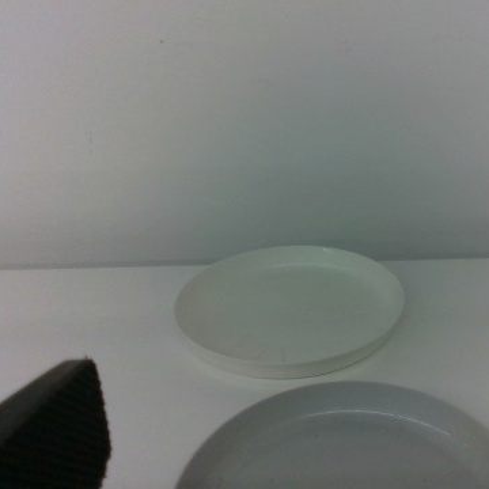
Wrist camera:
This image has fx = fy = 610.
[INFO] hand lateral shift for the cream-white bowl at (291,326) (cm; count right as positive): -3.2
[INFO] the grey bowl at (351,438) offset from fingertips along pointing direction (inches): 8.1
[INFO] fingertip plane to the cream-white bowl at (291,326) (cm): 34.0
